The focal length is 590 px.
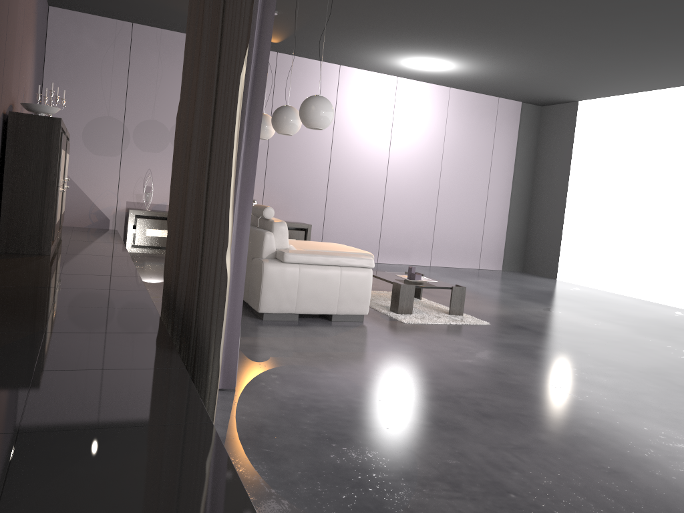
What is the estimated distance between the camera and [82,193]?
7766 millimetres

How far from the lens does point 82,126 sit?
7699 millimetres

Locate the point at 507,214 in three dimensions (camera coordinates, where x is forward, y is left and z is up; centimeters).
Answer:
(1050, -293, 23)

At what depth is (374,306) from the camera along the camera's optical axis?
5.52 metres

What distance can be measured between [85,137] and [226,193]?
6.09m

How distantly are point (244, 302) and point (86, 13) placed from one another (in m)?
4.87

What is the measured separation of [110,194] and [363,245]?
3.84m

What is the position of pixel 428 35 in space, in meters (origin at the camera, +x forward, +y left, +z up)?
(6.99, -1.02, 2.26)

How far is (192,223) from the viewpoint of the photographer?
325cm

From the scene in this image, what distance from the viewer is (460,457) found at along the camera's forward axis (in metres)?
2.38

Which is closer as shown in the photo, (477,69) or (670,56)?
(670,56)

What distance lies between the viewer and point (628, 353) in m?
4.69

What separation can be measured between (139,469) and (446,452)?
4.61 feet

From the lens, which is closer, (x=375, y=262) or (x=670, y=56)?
(x=670, y=56)

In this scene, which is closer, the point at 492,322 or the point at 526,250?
the point at 492,322

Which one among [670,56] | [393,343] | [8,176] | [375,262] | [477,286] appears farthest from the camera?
[375,262]

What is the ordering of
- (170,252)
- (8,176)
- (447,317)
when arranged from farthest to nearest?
(447,317) > (8,176) > (170,252)

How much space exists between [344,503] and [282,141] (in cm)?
723

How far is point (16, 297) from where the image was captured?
10.0 ft

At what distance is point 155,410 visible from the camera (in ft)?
5.77

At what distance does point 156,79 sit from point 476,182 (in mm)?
5434

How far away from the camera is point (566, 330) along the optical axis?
5.42 metres

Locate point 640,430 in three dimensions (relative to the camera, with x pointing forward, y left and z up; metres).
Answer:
(2.92, -1.47, -1.00)
